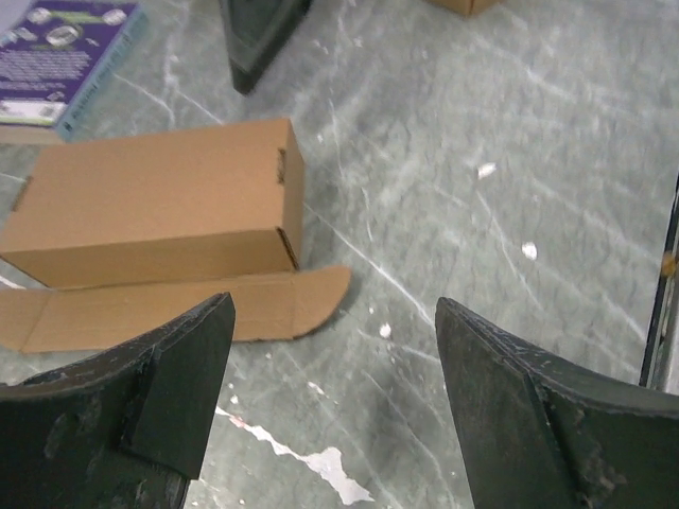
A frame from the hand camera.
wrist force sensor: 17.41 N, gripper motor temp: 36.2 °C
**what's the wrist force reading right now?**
The wrist force sensor reads 17.41 N.

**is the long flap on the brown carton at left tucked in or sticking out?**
The long flap is sticking out, lying along the surface.

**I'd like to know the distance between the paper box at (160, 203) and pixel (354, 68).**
Roughly 225 mm.

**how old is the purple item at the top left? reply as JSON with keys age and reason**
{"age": null, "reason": "age can't be determined from the photo"}

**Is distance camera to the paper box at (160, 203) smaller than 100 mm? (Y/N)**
N

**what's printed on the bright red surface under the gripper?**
The surface under the gripper isn't red, it's grey with pale streaks.

